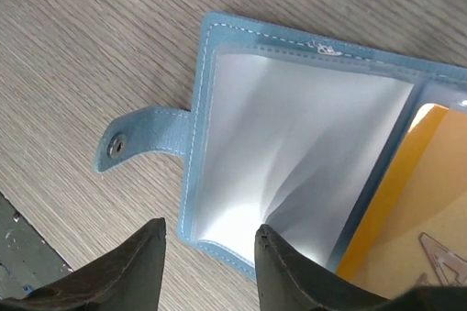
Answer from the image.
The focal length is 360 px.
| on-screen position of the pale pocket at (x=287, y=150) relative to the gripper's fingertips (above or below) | above |
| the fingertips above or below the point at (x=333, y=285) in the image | above |
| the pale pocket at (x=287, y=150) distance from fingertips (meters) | 0.05 |
